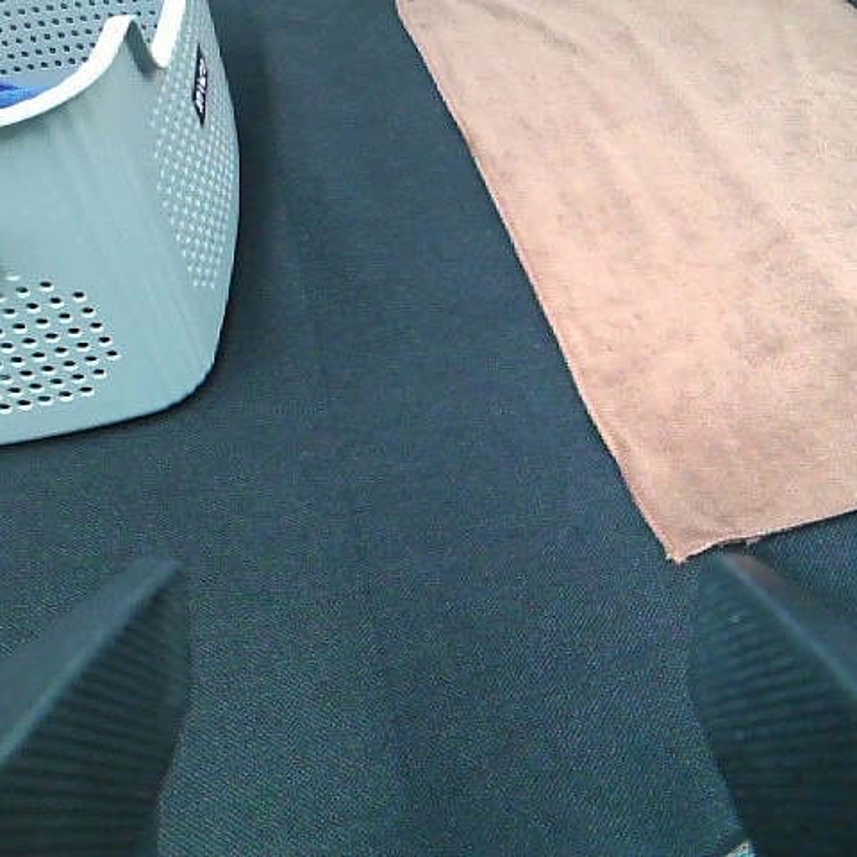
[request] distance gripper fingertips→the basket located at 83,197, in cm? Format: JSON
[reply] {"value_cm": 29.1}
